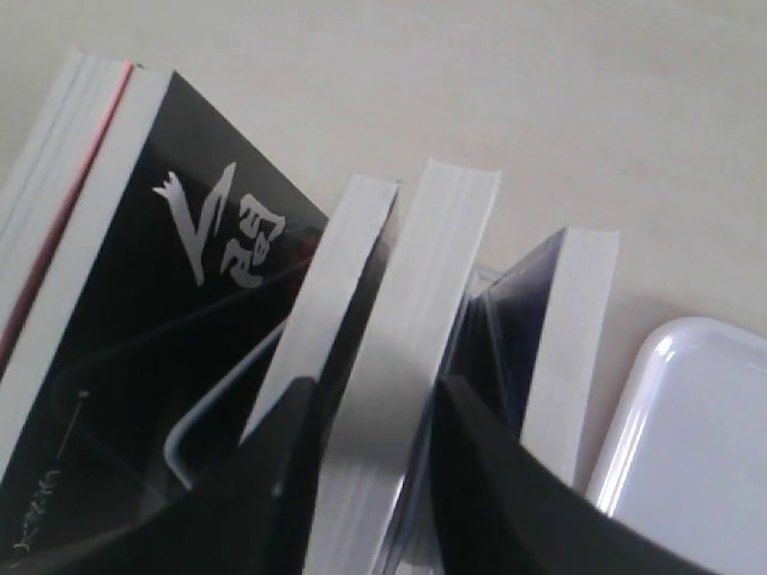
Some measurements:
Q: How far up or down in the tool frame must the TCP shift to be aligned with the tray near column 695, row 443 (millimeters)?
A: 119 mm down
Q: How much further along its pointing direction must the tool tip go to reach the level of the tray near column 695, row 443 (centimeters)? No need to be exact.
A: around 15 cm
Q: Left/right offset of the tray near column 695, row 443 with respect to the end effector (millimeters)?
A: 161 mm to the right
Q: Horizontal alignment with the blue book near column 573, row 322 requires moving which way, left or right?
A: right
